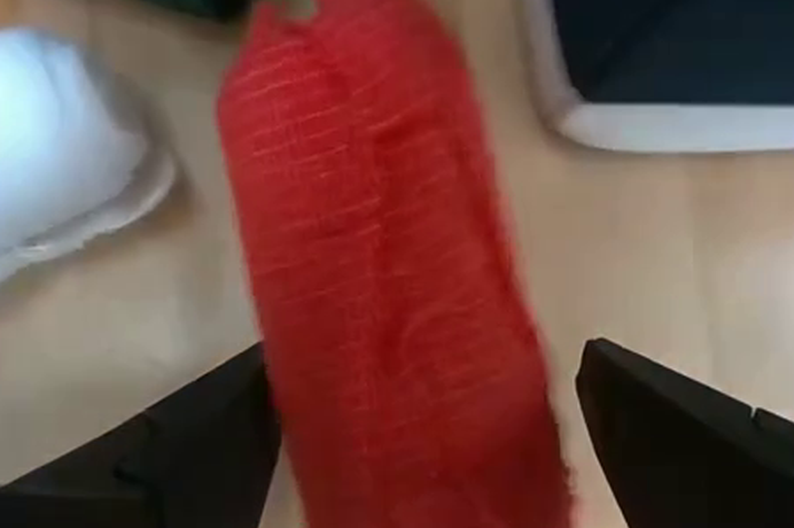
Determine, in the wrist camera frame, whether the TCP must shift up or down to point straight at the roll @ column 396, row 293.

Up.

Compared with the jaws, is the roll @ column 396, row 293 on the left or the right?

Left.

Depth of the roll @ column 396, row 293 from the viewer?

0.10 m.

